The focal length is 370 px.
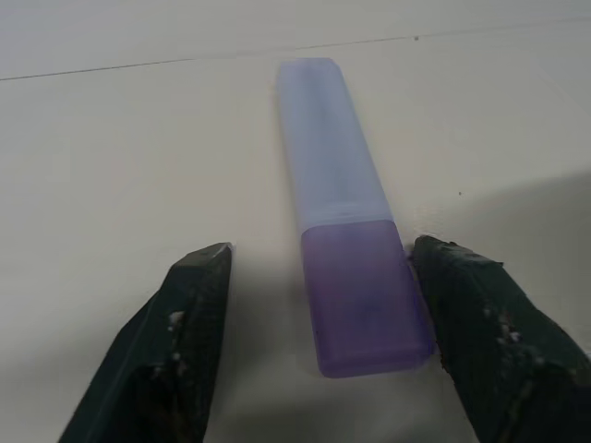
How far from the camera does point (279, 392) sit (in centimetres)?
8.7

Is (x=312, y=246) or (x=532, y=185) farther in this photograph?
(x=532, y=185)

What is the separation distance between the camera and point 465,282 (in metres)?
0.073

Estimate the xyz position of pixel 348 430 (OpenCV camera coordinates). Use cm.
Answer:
(1.2, 4.8, 8.3)

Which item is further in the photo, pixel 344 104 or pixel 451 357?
pixel 344 104

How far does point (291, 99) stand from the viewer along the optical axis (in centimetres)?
13.4

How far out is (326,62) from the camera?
0.145 m

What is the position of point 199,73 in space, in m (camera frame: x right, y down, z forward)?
(-0.043, -0.067, 0.162)

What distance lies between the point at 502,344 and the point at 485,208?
0.229 ft

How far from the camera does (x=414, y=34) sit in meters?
0.183

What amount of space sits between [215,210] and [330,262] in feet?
0.150

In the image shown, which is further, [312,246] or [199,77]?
[199,77]

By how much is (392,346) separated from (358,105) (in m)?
0.101

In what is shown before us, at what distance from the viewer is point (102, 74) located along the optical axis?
16.3 cm

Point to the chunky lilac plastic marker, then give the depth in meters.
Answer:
[345,230], 0.097 meters

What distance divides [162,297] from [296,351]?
40 mm

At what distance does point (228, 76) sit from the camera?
16.1cm

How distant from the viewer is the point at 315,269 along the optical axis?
0.091 metres
